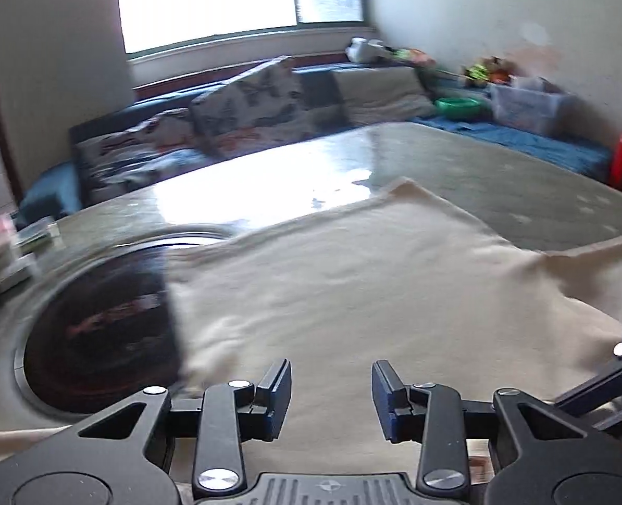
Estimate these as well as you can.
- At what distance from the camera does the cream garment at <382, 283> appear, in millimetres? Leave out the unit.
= 288
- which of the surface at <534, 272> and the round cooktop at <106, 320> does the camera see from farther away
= round cooktop at <106, 320>
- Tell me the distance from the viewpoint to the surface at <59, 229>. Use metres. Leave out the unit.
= 0.499
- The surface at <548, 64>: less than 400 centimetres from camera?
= Yes
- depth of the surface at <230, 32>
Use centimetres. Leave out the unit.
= 256.9
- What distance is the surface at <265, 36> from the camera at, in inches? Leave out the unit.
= 101.9
